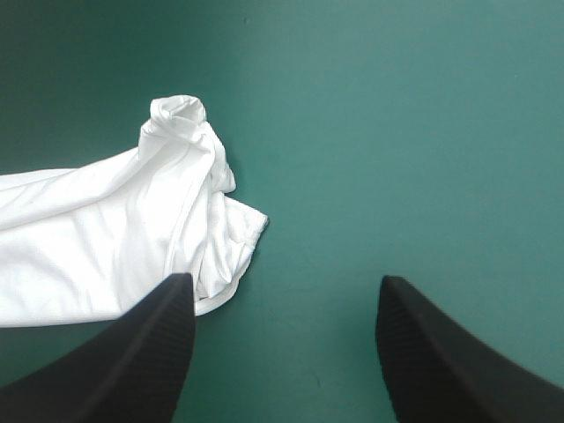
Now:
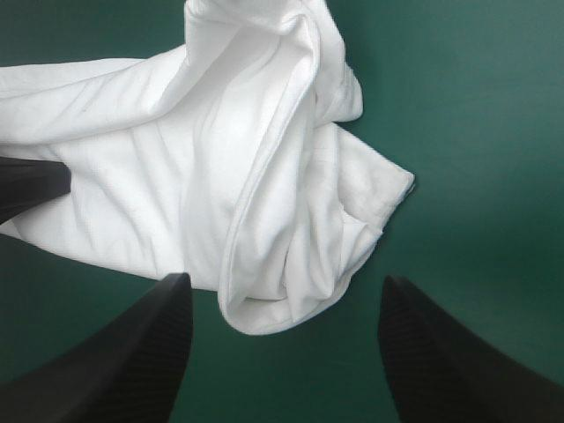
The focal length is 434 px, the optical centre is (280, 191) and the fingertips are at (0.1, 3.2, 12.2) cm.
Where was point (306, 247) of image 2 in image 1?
[213, 256]
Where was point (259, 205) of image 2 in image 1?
[186, 231]
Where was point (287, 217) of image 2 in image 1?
[202, 236]
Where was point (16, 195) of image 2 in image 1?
out of view
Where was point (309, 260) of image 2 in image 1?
[216, 263]
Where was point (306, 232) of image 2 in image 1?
[212, 248]
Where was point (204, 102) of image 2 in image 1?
[136, 186]
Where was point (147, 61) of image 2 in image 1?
[89, 166]
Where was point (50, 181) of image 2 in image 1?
out of view
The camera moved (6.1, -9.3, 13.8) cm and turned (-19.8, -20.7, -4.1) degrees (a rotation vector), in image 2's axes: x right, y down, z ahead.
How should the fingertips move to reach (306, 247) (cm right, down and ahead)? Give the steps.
In image 1: (213, 256)
Lens distortion: small
Corrected for the turn = (213, 256) rotated by (19.8, 20.7, 4.1) degrees = (374, 103)
Shift in y = 103 - 247 = -144 px
Pixels from centre = 103 - 191 = -88 px
Depth = (focal length * move down - pixels from centre * move ahead) / shift = (434 * (-9.3) - (-88) * 13.8) / (-144) = (-4036.2 - (-1214.4)) / (-144) = -2821.8 / (-144) = 19.6 cm
Right of the camera = (x - centre x) * depth / focal length = (306 - 280) * 19.6 / 434 = 1.2 cm
Down from the camera = (y - centre y) * depth / focal length = (247 - 191) * 19.6 / 434 = 2.5 cm
Offset = (right, down, depth) - fingertips = (1.2, 2.5, 19.6) - (0.1, 3.2, 12.2) = (1.1, -0.7, 7.4) cm
Between the fingers? no
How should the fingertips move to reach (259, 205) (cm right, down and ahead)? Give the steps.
In image 1: (186, 231)
Lens distortion: small
Corrected for the turn = (186, 231) rotated by (19.8, 20.7, 4.1) degrees = (349, 76)
Shift in y = 76 - 205 = -129 px
Pixels from centre = 76 - 191 = -115 px
Depth = (focal length * move down - pixels from centre * move ahead) / shift = (434 * (-9.3) - (-115) * 13.8) / (-129) = (-4036.2 - (-1587)) / (-129) = -2449.2 / (-129) = 19.0 cm
Right of the camera = (x - centre x) * depth / focal length = (259 - 280) * 19.0 / 434 = -0.9 cm
Down from the camera = (y - centre y) * depth / focal length = (205 - 191) * 19.0 / 434 = 0.6 cm
Offset = (right, down, depth) - fingertips = (-0.9, 0.6, 19.0) - (0.1, 3.2, 12.2) = (-1.0, -2.6, 6.8) cm
Between the fingers? no
